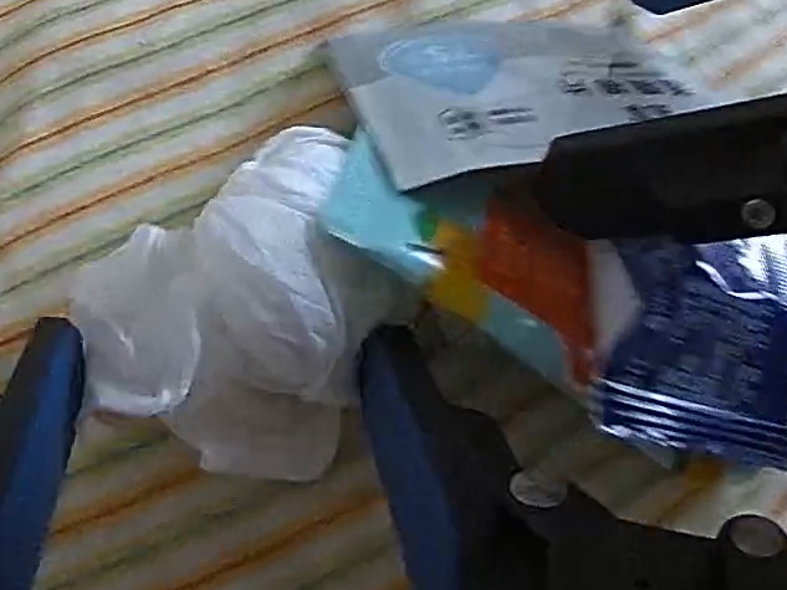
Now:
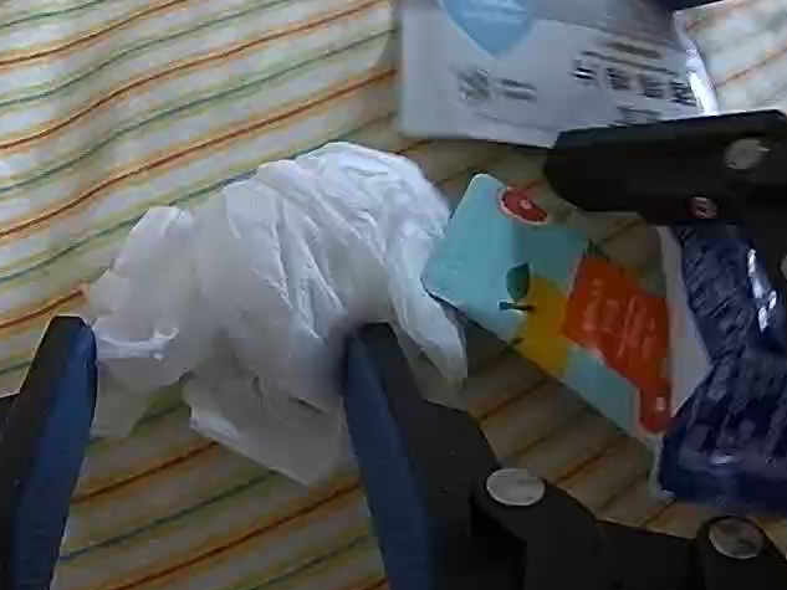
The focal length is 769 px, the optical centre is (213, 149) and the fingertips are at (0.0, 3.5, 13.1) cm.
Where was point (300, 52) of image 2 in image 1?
[204, 20]
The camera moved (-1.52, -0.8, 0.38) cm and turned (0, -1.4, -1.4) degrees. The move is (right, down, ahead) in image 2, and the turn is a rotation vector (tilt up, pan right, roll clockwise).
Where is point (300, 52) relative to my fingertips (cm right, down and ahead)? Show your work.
In image 1: (204, 20)
Lens distortion: small
With the camera's turn undone = (204, 20) rotated by (0, 1.4, 1.4) degrees = (226, 20)
Disparity in x = 226 - 300 = -74 px
Pixels from centre = 226 - 213 = 13 px
Depth = (focal length × move right - pixels from centre × move ahead) / disparity = (769 × (-1.52) - 13 × 0.38) / (-74) = (-1168.88 - 4.94) / (-74) = -1173.82 / (-74) = 15.9 cm
Right of the camera = (x - centre x) × depth / focal length = (300 - 213) × 15.9 / 769 = 1.8 cm
Down from the camera = (y - centre y) × depth / focal length = (52 - 149) × 15.9 / 769 = -2.0 cm
From the fingertips = (right, down, depth) - fingertips = (1.8, -2.0, 15.9) - (0.0, 3.5, 13.1) = (1.8, -5.5, 2.8) cm
Would the fingertips close on that exact spot? no
